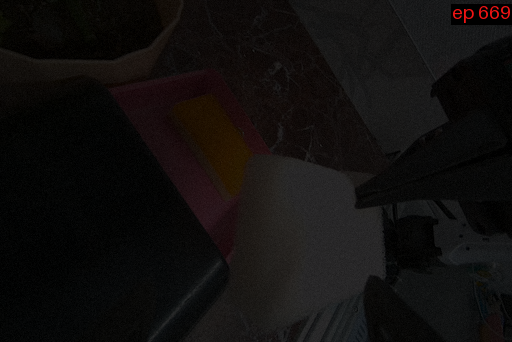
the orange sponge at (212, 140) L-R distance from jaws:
Left by 5 cm.
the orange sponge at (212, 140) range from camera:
28 cm.
